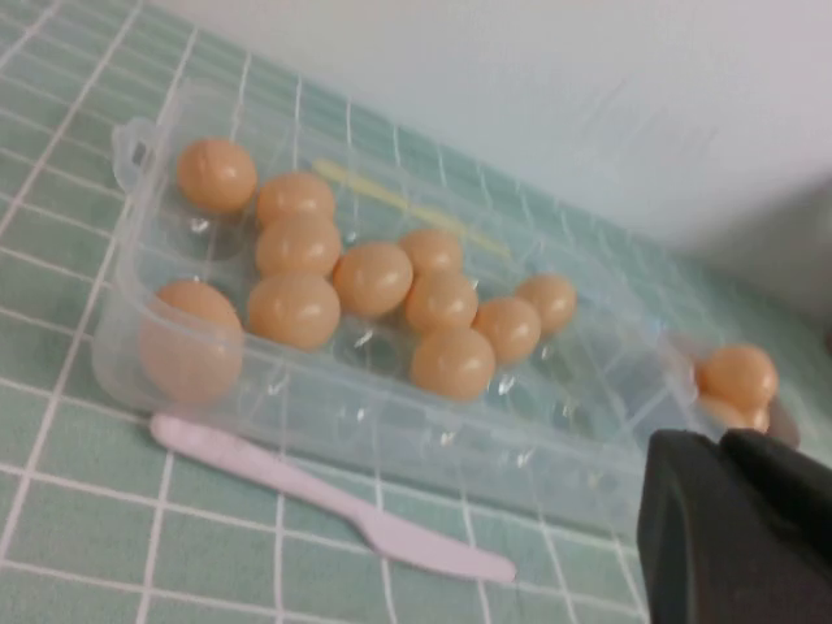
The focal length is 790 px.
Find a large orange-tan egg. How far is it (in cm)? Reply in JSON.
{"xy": [293, 306], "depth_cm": 37.4}
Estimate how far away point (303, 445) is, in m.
0.346
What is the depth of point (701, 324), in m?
0.725
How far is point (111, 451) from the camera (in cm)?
31.2
